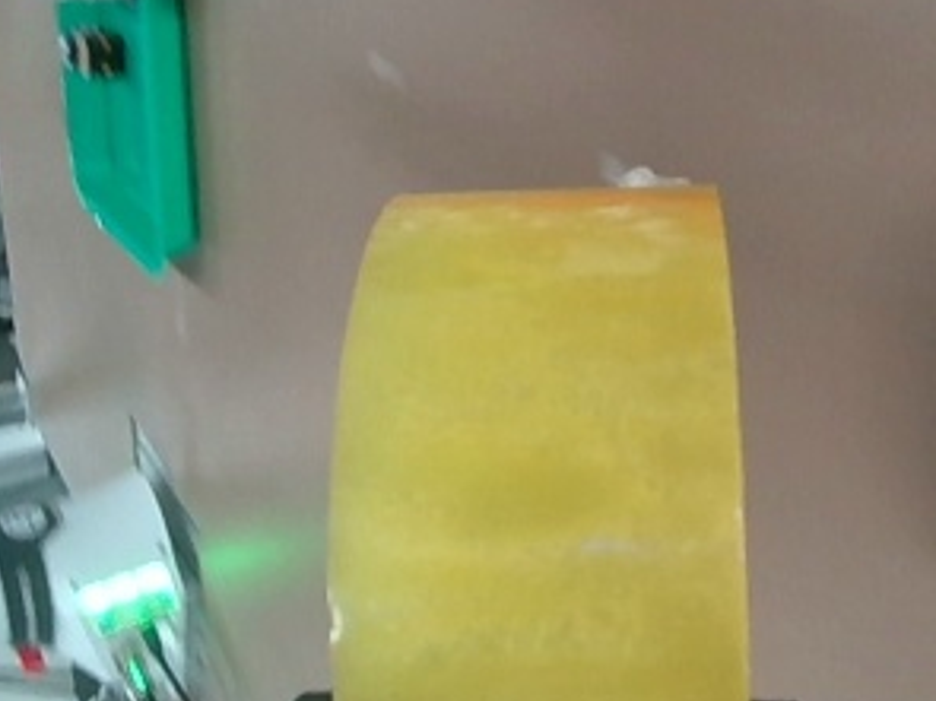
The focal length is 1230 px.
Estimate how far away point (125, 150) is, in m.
1.010
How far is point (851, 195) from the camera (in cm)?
37.1
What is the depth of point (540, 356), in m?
0.141
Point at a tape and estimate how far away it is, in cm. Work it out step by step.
Location: (537, 512)
Opposite edges: (330, 558), (739, 546)
Apparent size = √((739 - 330)² + (558 - 546)²) = 409 px
Actual size ≈ 4.5 cm
Distance = focal length · actual size / apparent size = 1230 · 4.5 / 409 = 13.5 cm
